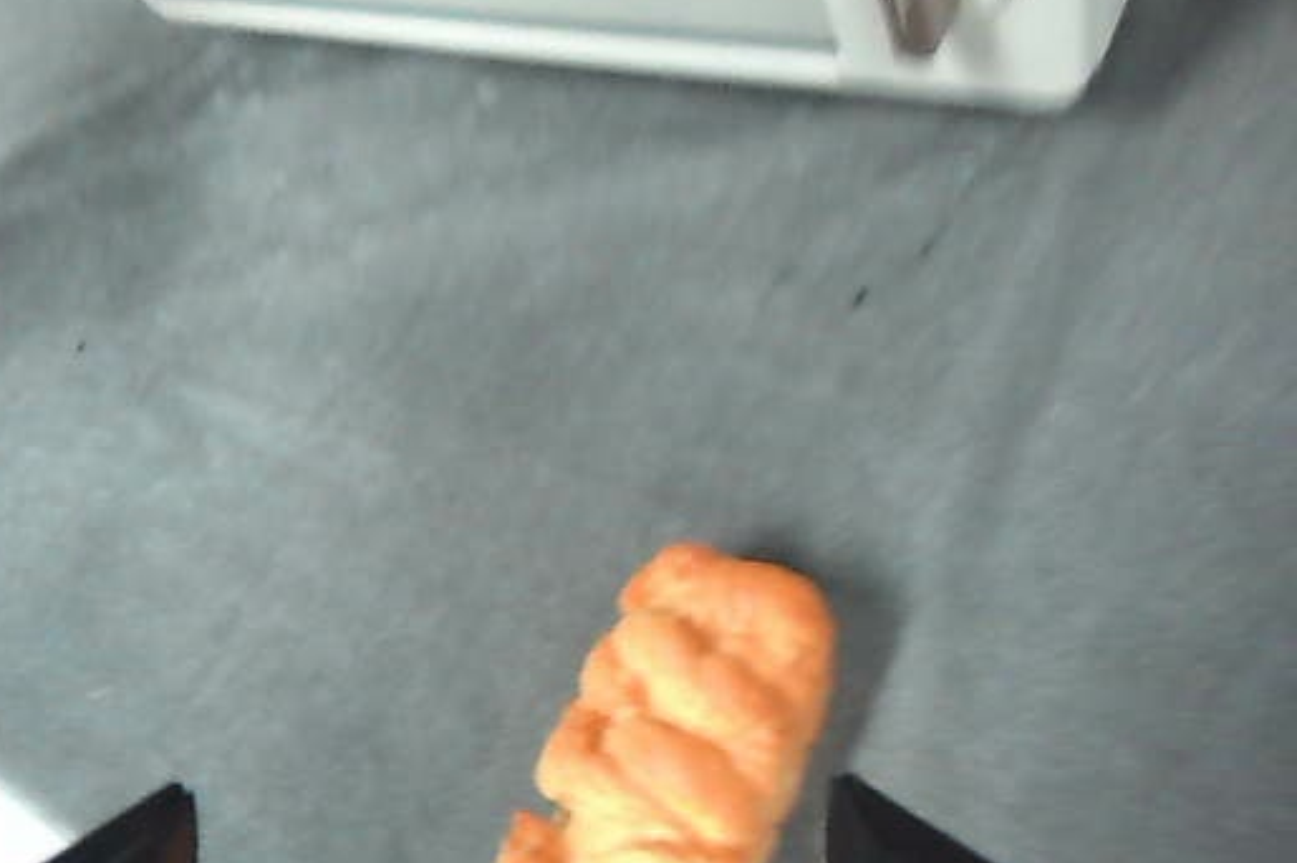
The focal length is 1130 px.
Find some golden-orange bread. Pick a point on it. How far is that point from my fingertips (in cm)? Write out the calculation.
Where the fingertips would meet: pixel (518, 817), depth ≈ 12.3 cm
Golden-orange bread: pixel (677, 755), depth ≈ 26.4 cm
Forward = object depth - fingertip depth = 26.4 - 12.3 = 14.1 cm
Right of the fingertips ≈ 3.8 cm
Down from the fingertips ≈ 2.0 cm
Total distance = sqrt(forward^2 + right^2 + down^2) = sqrt(14.1^2 + 3.8^2 + 2.0^2) = 14.7 cm
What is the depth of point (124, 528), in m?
0.420
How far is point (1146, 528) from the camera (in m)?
0.274
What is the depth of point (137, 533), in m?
0.416
